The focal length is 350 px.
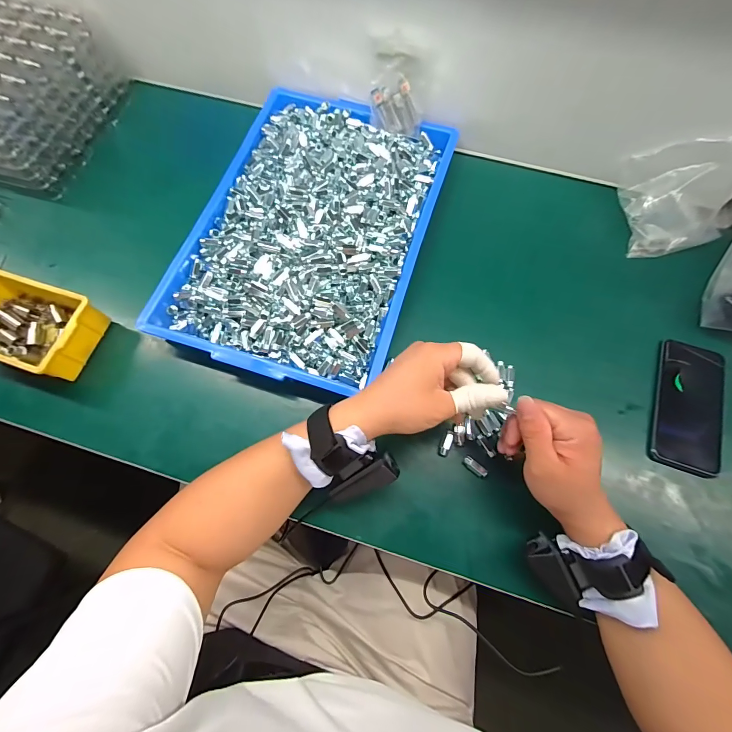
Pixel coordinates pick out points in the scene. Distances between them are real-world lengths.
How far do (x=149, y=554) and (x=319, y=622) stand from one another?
275 millimetres

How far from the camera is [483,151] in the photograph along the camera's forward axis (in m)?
0.548

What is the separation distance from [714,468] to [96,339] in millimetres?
745

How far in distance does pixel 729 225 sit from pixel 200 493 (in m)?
0.755

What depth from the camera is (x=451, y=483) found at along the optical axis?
398 millimetres

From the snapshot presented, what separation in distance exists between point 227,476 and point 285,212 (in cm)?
31.2

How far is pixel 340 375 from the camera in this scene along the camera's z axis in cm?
40.7

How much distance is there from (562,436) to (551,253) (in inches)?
13.65

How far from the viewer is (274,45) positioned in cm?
52.8

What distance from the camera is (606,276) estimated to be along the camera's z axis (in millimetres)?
503

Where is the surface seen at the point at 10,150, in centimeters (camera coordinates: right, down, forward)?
(-46.7, -28.3, 46.4)

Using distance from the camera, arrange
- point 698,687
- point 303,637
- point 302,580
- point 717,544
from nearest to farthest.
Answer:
point 698,687 → point 717,544 → point 303,637 → point 302,580

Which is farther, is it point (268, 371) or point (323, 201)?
point (323, 201)

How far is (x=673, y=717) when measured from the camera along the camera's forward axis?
0.296 meters

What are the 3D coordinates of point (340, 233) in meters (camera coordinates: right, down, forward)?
(-0.031, -0.163, 0.434)

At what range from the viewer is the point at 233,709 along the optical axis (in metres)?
0.281

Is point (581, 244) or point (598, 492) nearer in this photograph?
point (598, 492)

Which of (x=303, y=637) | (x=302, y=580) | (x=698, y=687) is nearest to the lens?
(x=698, y=687)

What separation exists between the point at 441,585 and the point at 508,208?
0.555 metres

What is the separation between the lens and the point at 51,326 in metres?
0.444

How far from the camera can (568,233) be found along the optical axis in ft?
1.723

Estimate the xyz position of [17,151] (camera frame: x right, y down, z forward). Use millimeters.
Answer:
(-463, -286, 471)

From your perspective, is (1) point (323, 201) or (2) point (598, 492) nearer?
(2) point (598, 492)
